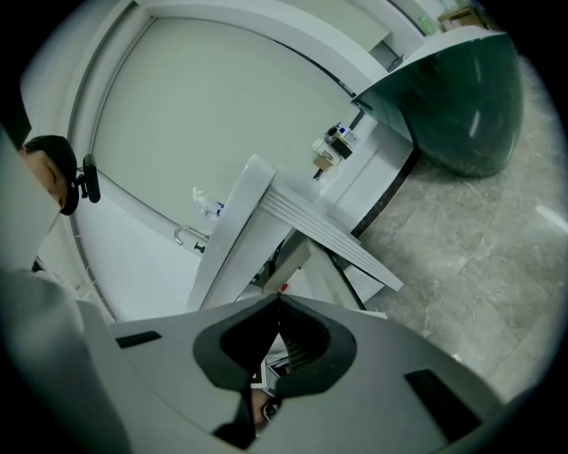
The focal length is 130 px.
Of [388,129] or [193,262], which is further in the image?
[193,262]

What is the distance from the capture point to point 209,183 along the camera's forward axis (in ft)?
2.69

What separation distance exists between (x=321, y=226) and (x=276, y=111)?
32.23 inches

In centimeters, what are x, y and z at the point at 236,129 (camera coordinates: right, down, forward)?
(-28.4, -60.8, 69.5)

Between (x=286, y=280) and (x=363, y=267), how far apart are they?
250 mm

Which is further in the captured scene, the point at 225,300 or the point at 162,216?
the point at 162,216

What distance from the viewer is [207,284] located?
0.987 ft

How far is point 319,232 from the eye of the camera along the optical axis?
30.4 centimetres

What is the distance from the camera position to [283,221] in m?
0.28

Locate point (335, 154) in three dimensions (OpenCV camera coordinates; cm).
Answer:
(32.0, -44.2, 71.5)

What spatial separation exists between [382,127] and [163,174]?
1.46 m

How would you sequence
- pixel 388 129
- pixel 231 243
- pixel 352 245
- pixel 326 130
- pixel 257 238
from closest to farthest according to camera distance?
1. pixel 231 243
2. pixel 257 238
3. pixel 352 245
4. pixel 388 129
5. pixel 326 130

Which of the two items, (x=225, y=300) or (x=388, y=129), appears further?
(x=388, y=129)

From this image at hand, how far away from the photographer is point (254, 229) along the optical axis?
28.2cm

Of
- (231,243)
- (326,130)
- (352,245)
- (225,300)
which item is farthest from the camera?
(326,130)

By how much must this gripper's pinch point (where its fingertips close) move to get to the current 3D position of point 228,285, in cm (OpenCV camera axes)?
(-14.9, 11.4, 24.8)

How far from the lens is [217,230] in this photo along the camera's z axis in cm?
23.9

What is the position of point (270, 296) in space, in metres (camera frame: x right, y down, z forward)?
(-0.010, 0.056, 0.102)

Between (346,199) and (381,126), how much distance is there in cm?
49.3

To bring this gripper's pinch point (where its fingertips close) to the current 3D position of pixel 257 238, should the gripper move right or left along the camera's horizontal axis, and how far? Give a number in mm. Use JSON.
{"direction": "left", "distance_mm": 48}

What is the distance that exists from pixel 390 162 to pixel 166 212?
163.4 centimetres

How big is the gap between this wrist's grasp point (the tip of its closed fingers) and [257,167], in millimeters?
175

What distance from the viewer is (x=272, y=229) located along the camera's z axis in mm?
288

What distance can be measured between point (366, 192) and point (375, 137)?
13.24 inches

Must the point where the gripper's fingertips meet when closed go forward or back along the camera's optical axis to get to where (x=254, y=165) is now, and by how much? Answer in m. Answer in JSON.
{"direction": "forward", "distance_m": 0.088}

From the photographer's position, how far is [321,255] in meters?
0.31

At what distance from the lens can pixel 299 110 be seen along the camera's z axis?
0.68 m
